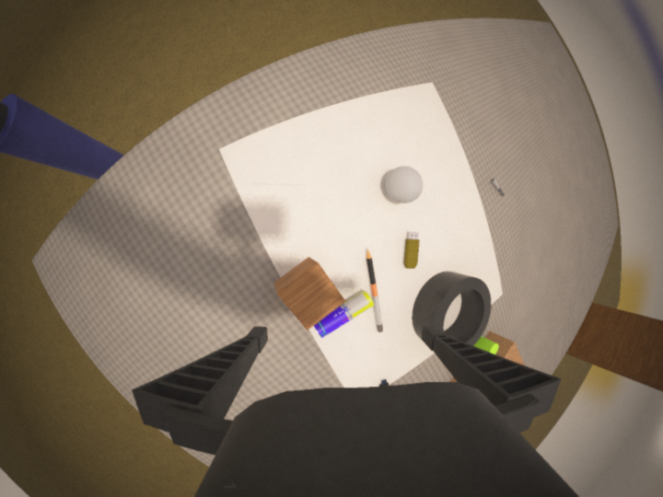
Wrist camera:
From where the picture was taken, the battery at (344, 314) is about 272 millimetres away.
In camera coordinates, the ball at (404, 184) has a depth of 258 millimetres.
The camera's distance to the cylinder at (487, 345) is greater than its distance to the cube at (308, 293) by 75 millimetres.
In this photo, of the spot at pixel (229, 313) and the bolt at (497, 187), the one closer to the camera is the spot at pixel (229, 313).
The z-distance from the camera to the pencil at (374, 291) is 295 millimetres.
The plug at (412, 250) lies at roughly 301 millimetres from the camera.
